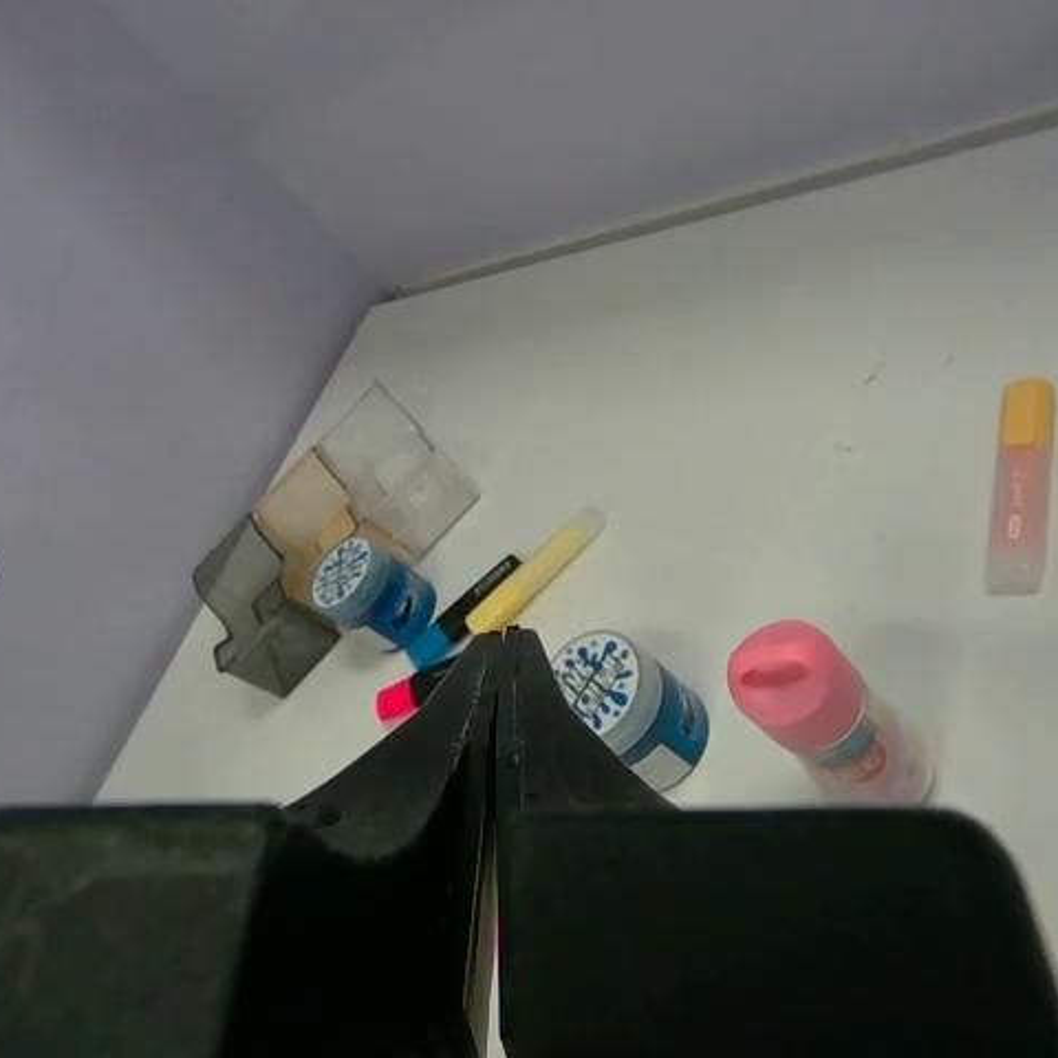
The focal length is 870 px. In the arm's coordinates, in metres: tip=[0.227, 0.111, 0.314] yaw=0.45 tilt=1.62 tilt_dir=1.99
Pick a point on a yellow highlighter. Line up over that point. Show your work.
Yellow highlighter: at (565, 545)
Where the gripper would land: (979, 1020)
Gap right in the image: about -0.163 m
Gap up in the image: about 0.311 m
Image right, in the arm's axes = (cos(yaw), sin(yaw)) = (cos(0.45), sin(0.45)) = (0.900, 0.435)
Image up, in the arm's axes = (-sin(yaw), cos(yaw)) = (-0.435, 0.900)
Move = gap right * image right + gap up * image up = -0.163 * (0.900, 0.435) + 0.311 * (-0.435, 0.900) = (-0.282, 0.209) m
Target = tip + move = (0.227, 0.111) + (-0.282, 0.209) = (-0.055, 0.320) m
Distance to move = sqrt((-0.282)^2 + 0.209^2) = 0.351 m
Lined up before moving (within 0.02 m)? 0.351 >= 0.02, so no
